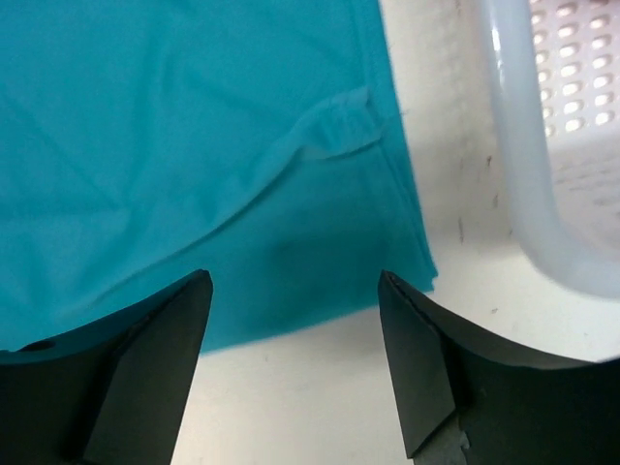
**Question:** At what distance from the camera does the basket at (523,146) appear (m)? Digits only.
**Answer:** 0.111

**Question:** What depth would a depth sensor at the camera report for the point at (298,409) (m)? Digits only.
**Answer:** 0.245

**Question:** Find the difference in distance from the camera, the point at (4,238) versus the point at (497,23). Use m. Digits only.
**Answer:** 0.119

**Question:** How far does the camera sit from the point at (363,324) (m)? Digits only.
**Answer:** 0.232

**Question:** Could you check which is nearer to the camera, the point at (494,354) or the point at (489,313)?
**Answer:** point at (494,354)

